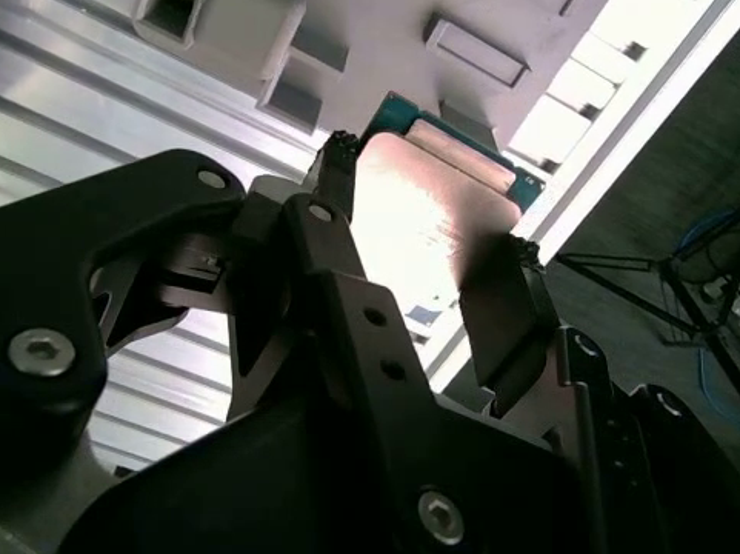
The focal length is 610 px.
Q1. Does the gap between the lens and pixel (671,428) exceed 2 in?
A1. yes

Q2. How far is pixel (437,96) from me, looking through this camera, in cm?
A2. 34.4 cm

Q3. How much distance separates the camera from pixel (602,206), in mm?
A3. 1337 mm

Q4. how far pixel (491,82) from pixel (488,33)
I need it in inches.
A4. 1.0 in

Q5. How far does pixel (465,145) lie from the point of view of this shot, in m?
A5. 0.139 m

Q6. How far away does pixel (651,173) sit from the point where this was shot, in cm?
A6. 128.5 cm

